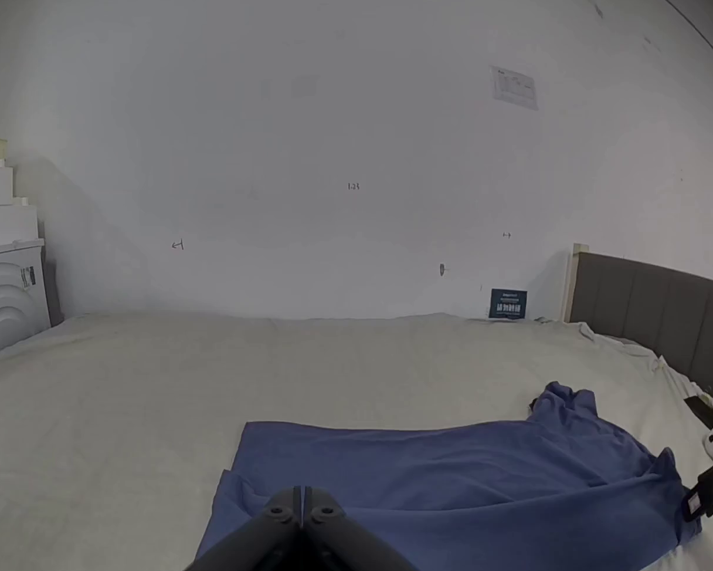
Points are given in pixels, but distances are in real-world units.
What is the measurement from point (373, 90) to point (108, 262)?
3.944 ft

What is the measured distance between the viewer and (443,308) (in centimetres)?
125.5

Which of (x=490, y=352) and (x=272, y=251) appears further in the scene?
(x=272, y=251)

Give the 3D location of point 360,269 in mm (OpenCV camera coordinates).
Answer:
(17, -59, 1199)

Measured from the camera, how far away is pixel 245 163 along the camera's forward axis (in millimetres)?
1099

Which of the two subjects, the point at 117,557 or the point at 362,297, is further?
the point at 362,297

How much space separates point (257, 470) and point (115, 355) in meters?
0.546

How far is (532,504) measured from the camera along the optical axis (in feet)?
0.966

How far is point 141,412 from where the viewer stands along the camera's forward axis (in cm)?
42.0

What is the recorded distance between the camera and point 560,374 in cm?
68.0

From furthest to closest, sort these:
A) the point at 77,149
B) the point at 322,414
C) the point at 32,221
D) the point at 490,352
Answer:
the point at 77,149 → the point at 32,221 → the point at 490,352 → the point at 322,414

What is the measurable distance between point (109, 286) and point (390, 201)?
3.730ft

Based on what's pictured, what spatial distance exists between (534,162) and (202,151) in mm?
1275

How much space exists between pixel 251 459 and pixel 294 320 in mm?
707

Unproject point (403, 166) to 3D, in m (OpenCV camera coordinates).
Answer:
(0.175, -0.431, 1.165)

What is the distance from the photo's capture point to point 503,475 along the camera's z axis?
1.143ft

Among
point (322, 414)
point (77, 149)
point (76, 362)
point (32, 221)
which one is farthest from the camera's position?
point (77, 149)

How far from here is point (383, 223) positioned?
118.5cm

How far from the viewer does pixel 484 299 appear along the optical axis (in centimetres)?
127.0

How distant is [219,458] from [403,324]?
0.791m

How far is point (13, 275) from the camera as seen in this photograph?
0.745m

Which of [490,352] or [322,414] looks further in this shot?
[490,352]

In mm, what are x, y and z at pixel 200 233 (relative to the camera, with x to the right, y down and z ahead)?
(-553, -204, 1112)
